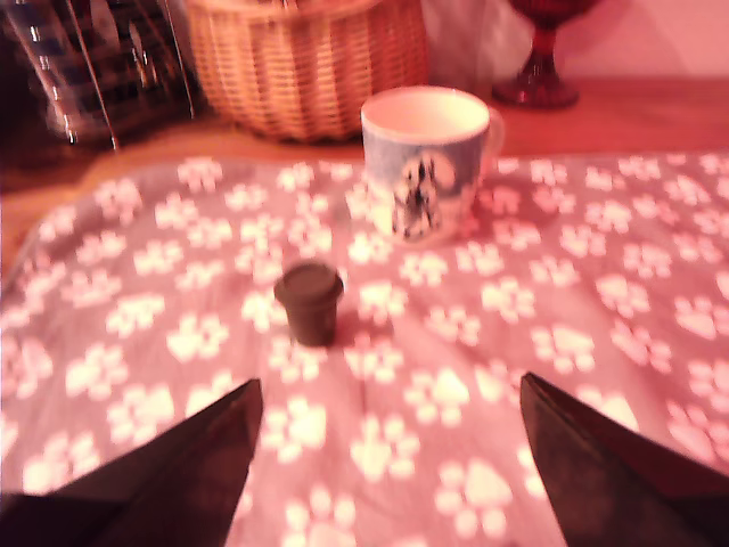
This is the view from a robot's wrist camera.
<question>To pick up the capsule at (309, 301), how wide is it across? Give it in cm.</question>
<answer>Close to 3.2 cm.</answer>
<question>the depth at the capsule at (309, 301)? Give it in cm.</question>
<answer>The capsule at (309, 301) sits about 25.6 cm away.</answer>
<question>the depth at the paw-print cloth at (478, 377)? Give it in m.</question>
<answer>That's 0.266 m.</answer>
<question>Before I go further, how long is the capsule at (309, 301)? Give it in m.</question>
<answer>around 0.047 m</answer>
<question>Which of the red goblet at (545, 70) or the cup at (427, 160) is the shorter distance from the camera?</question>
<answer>That's the cup.</answer>
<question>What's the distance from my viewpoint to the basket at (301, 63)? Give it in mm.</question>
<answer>Somewhere near 423 mm.</answer>
